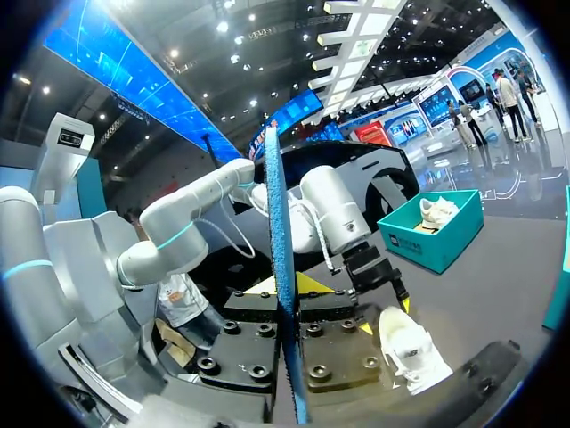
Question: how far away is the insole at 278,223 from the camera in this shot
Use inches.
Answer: approximately 3.6 inches

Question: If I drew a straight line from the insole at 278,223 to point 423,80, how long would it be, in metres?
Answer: approximately 9.913 metres

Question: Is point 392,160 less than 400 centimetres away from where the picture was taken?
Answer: yes

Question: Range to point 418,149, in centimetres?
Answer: approximately 511.3 centimetres

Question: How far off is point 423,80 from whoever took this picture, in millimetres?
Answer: approximately 5478 millimetres

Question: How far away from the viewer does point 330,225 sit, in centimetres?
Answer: approximately 36.6 centimetres

